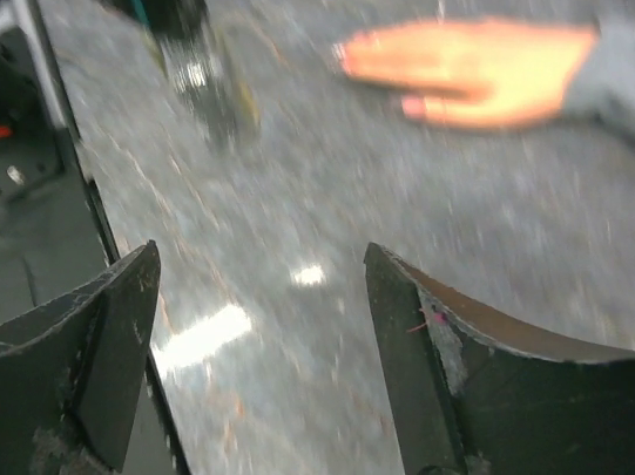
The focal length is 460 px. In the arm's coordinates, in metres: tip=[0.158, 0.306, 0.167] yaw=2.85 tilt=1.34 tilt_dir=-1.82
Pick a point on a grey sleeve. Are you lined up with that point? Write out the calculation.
Grey sleeve: at (606, 90)
Spot straight below the gripper: (312, 339)
Offset right in the image ≈ 0.188 m
Offset up in the image ≈ 0.128 m
Image right, in the arm's axes = (cos(yaw), sin(yaw)) = (cos(2.85), sin(2.85)) = (-0.958, 0.287)
Image up, in the arm's axes = (-sin(yaw), cos(yaw)) = (-0.287, -0.958)
Move = offset right × image right + offset up × image up = 0.188 × (-0.958, 0.287) + 0.128 × (-0.287, -0.958) = (-0.217, -0.069) m
Goal = tip + move = (0.158, 0.306) + (-0.217, -0.069) = (-0.059, 0.237) m
Length of the move = √((-0.217)² + (-0.069)²) = 0.228 m
Lined up (within 0.02 m)? 0.228 ≥ 0.02, so no
